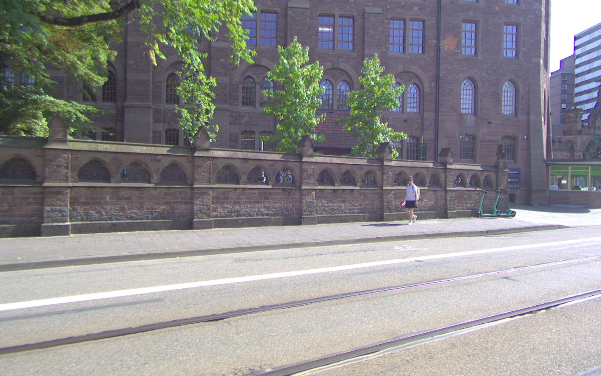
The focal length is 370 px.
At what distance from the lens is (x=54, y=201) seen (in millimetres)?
8730

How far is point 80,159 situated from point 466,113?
24.2 metres

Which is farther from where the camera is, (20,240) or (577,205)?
(577,205)

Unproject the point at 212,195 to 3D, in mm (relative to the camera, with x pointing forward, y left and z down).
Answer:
(10763, 2569, 217)

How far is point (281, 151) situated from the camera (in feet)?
39.6

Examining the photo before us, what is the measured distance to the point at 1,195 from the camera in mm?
8354

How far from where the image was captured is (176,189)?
10254 millimetres

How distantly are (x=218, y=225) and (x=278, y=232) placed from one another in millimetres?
1878

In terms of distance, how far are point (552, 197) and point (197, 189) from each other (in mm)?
26193

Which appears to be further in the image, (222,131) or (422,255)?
(222,131)

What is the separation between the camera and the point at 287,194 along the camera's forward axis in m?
12.0

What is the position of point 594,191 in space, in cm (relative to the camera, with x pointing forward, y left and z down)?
(2580, -2013, 24)

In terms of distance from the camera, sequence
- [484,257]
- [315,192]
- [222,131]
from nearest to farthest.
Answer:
[484,257]
[315,192]
[222,131]

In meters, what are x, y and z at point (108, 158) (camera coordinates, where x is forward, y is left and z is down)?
(9.40, 4.89, -0.72)

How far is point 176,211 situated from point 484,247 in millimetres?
7935

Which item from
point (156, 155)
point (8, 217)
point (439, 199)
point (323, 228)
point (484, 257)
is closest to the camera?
point (484, 257)

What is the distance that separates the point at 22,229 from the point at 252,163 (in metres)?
5.99

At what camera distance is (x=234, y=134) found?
959 inches

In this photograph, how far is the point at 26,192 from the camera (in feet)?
28.0

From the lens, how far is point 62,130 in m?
8.85

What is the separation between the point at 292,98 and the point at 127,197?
6735 mm

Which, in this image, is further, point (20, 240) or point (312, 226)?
point (312, 226)

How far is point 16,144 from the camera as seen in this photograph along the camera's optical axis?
844 centimetres
